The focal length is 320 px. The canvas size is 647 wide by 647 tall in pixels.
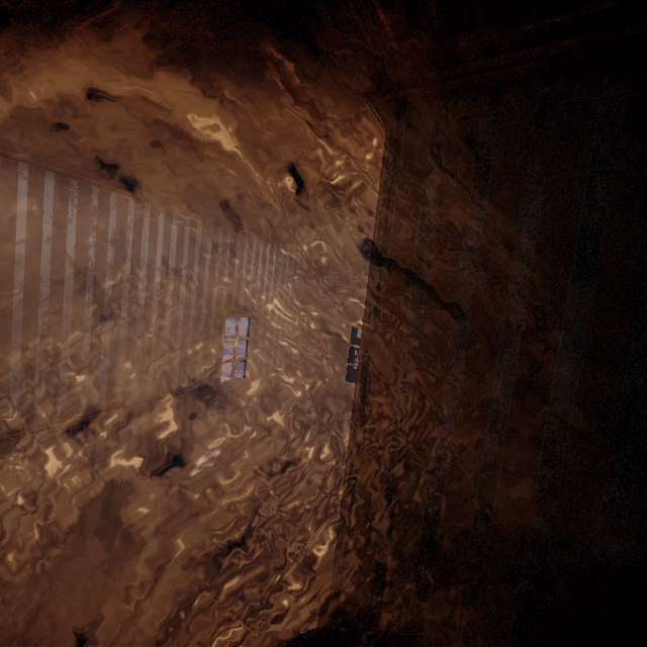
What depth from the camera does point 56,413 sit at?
3914 mm

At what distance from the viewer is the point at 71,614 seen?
2.56 meters

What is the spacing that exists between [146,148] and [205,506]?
405 centimetres

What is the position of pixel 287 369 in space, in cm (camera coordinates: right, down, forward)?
(-89, 114, 804)

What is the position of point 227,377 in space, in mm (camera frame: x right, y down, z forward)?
(-8287, 4692, 28062)

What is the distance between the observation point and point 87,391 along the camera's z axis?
4184mm

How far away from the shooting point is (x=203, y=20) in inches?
61.1

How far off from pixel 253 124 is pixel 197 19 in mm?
926

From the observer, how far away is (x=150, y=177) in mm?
4023

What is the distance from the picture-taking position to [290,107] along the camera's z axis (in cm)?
219

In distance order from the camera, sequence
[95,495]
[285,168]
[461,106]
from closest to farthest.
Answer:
1. [461,106]
2. [285,168]
3. [95,495]

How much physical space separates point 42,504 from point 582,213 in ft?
18.1

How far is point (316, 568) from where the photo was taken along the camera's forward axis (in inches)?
128

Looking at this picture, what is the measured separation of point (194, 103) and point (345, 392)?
6126mm

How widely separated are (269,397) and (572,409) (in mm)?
6710

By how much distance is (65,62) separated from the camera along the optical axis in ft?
6.49

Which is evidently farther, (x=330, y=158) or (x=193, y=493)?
(x=193, y=493)

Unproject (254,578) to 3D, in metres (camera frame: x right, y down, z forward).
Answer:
(-0.65, 2.41, 3.06)

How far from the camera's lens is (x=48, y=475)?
3893 millimetres

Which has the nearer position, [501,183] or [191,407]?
[501,183]

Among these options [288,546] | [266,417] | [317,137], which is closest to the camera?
[317,137]

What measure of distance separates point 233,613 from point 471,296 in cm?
317

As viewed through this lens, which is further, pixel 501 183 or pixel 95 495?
pixel 95 495
